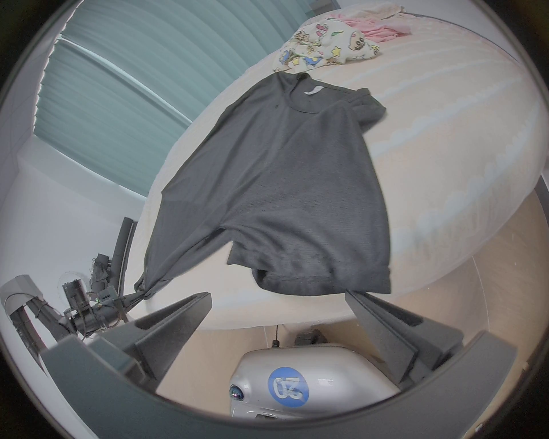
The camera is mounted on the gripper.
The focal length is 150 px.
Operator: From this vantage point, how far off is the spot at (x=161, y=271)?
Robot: about 246 mm
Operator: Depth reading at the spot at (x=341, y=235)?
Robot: about 101 mm
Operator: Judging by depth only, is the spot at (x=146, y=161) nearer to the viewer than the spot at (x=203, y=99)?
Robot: no
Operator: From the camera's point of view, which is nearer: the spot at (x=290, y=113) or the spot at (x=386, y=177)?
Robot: the spot at (x=386, y=177)
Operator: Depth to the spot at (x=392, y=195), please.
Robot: about 95 mm
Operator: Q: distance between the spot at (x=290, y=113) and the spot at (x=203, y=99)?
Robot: about 1615 mm
